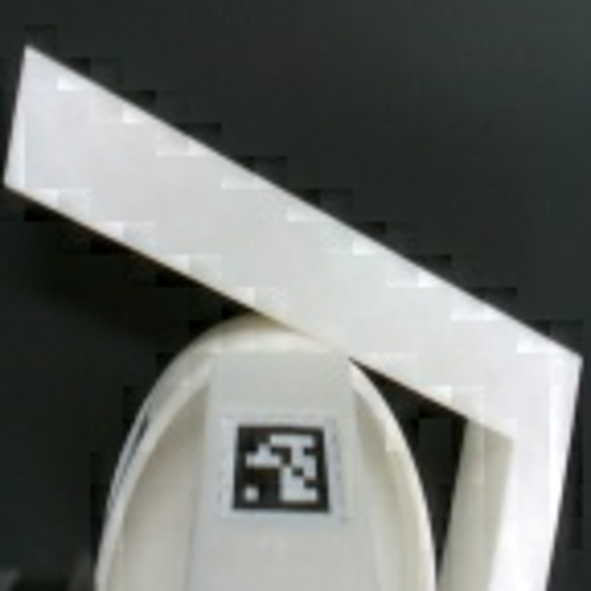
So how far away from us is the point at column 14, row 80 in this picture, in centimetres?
Approximately 19.1 centimetres.
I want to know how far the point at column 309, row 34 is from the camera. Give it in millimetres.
The depth is 208 millimetres.
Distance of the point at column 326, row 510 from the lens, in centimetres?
12.9 centimetres, roughly.
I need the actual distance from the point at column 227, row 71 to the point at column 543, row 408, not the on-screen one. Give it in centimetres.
About 11.5 centimetres apart.
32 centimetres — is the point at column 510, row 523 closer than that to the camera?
Yes
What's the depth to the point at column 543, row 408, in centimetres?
Maybe 20.0 centimetres.
